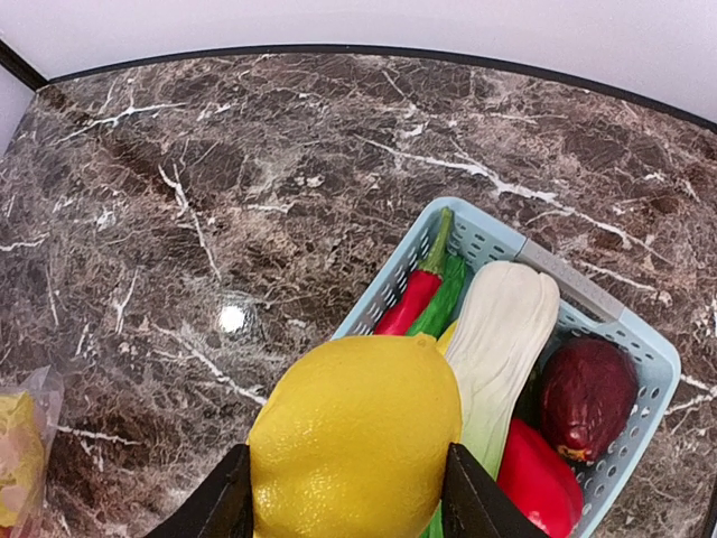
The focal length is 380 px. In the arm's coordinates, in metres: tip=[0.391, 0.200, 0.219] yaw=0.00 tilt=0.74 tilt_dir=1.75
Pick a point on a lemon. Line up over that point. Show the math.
Lemon: pixel (352, 434)
Going straight down, the gripper lands at: (349, 464)
Offset right in the picture ≈ 0.003 m
Offset up in the picture ≈ 0.011 m
Picture right, in the arm's axes = (cos(yaw), sin(yaw)) = (cos(0.00), sin(0.00)) = (1.000, 0.000)
Picture up, in the arm's axes = (-sin(yaw), cos(yaw)) = (0.000, 1.000)
Move = offset right × picture right + offset up × picture up = 0.003 × (1.000, 0.000) + 0.011 × (0.000, 1.000) = (0.003, 0.011) m
Target = tip + move = (0.391, 0.200) + (0.003, 0.011) = (0.394, 0.211) m
Distance to move = √(0.003² + 0.011²) = 0.011 m
Lined up before the move (within 0.02 m)? 0.011 < 0.02, so yes
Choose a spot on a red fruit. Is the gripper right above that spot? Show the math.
Red fruit: pixel (588, 397)
Going straight down, the gripper lands at: (349, 464)
Offset right in the picture ≈ 0.128 m
Offset up in the picture ≈ 0.003 m
Picture right, in the arm's axes = (cos(yaw), sin(yaw)) = (cos(0.00), sin(0.00)) = (1.000, 0.000)
Picture up, in the arm's axes = (-sin(yaw), cos(yaw)) = (0.000, 1.000)
Move = offset right × picture right + offset up × picture up = 0.128 × (1.000, 0.000) + 0.003 × (0.000, 1.000) = (0.128, 0.003) m
Target = tip + move = (0.391, 0.200) + (0.128, 0.003) = (0.519, 0.203) m
Distance to move = √(0.128² + 0.003²) = 0.128 m
Lined up (within 0.02 m)? 0.128 ≥ 0.02, so no
